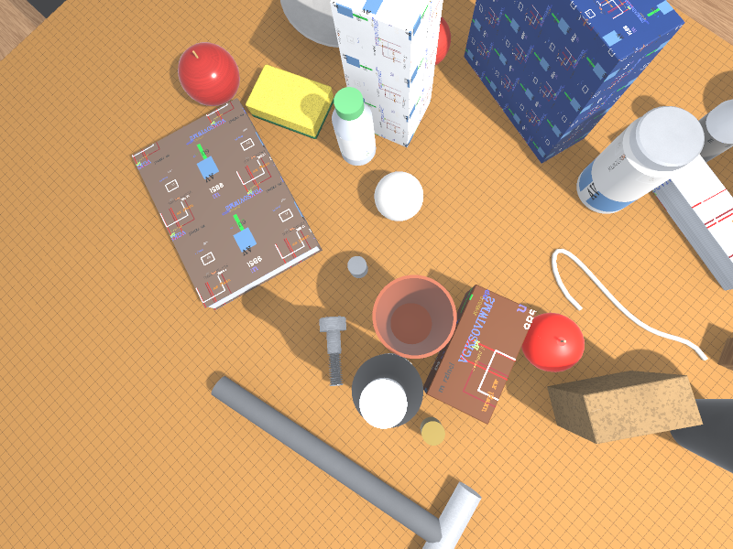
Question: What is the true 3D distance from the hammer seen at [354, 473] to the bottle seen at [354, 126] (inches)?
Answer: 14.5 inches.

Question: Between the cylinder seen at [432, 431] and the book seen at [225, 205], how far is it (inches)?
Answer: 13.7 inches.

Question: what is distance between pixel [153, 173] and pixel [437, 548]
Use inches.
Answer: 20.9 inches.

